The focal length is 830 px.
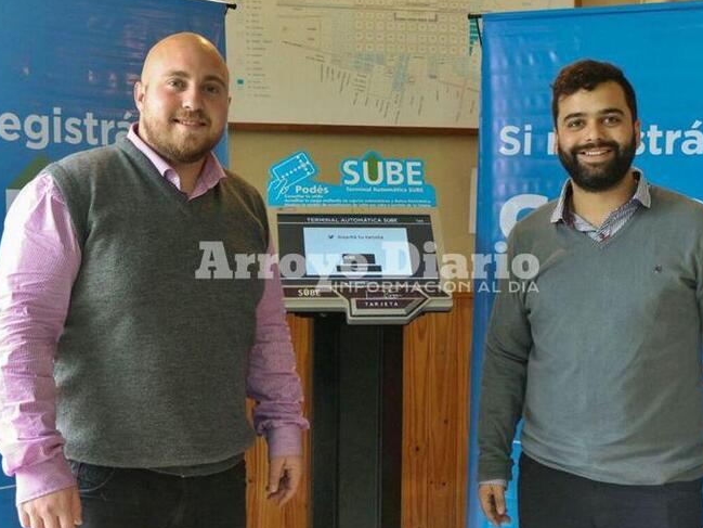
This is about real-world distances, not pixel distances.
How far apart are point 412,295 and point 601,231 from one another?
1.86 feet

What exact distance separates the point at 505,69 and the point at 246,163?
43.2 inches

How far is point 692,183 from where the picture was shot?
238cm

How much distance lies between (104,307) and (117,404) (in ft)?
0.58

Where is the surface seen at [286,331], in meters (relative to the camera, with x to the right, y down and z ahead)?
(-0.14, 0.15, 1.84)

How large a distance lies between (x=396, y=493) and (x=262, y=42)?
1759mm

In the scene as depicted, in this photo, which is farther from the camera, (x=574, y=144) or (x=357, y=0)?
(x=357, y=0)

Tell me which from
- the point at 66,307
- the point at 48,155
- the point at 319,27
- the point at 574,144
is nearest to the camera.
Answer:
the point at 66,307

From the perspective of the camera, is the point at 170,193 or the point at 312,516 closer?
the point at 170,193

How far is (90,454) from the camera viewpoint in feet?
4.93

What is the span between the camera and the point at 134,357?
1.52 meters

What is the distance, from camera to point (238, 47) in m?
3.13

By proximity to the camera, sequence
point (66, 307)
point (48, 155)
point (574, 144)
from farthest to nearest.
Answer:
point (48, 155), point (574, 144), point (66, 307)

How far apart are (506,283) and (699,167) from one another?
2.83 ft

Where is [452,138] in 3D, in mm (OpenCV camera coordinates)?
(395, -492, 3260)

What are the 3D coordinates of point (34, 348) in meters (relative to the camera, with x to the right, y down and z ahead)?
(-0.53, 0.14, 1.41)

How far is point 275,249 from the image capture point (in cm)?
207

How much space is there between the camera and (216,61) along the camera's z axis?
169 centimetres

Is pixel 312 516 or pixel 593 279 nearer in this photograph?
pixel 593 279

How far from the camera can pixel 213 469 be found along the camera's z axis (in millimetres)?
1616

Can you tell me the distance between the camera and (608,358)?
1681 mm

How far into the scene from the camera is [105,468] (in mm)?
1513

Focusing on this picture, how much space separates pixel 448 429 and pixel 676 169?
54.4 inches
